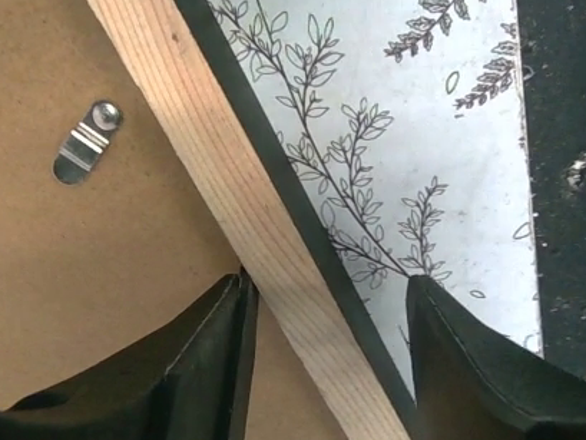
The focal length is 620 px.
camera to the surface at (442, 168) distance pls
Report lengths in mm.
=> 145
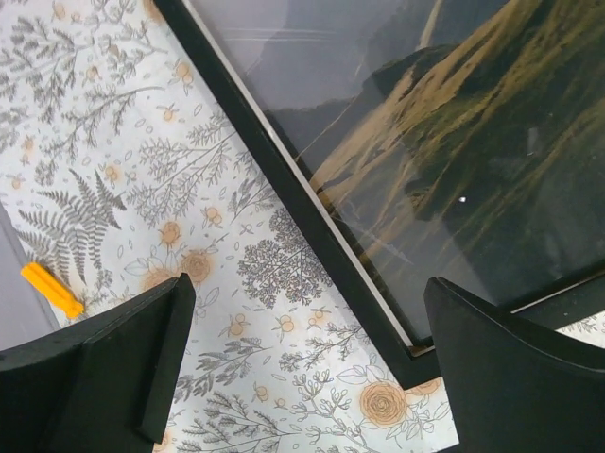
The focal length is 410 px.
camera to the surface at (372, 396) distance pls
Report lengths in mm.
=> 342
